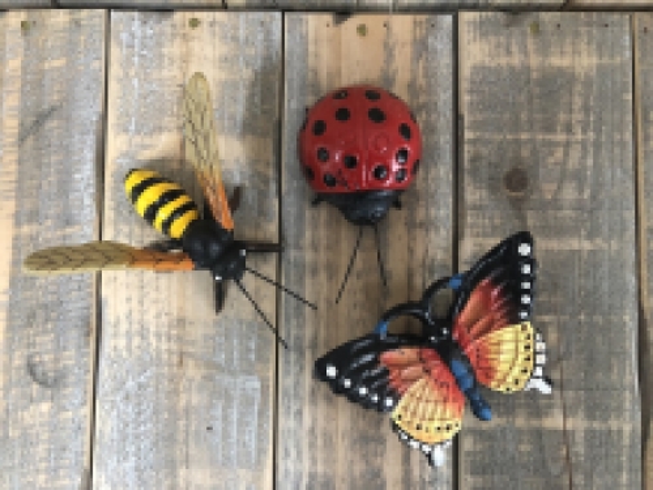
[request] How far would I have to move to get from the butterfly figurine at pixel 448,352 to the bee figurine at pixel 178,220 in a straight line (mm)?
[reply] 167 millimetres
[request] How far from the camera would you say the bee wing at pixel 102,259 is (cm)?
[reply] 50.6 centimetres
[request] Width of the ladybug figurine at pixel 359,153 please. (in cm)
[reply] 6.6 centimetres
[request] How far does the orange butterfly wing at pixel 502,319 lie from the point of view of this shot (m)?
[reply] 0.548 metres
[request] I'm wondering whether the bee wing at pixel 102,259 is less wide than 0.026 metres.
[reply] yes
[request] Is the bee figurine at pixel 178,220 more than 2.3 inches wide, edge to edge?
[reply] yes
